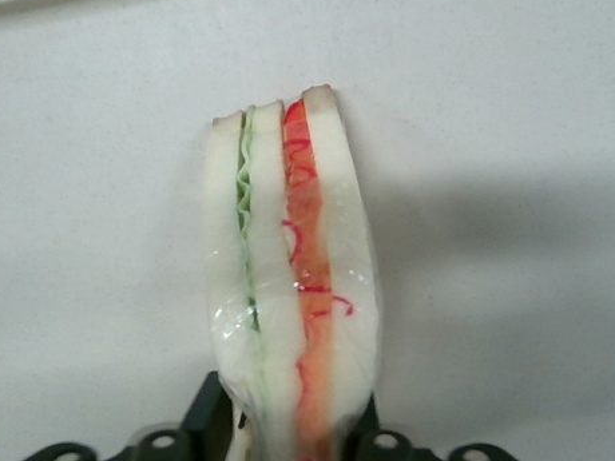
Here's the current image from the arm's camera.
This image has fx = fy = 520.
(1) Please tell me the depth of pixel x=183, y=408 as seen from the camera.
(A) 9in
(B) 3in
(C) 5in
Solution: (A) 9in
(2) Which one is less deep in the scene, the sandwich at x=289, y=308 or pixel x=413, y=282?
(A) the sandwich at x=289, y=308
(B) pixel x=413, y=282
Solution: (A) the sandwich at x=289, y=308
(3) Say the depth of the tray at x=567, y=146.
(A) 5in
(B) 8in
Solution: (B) 8in
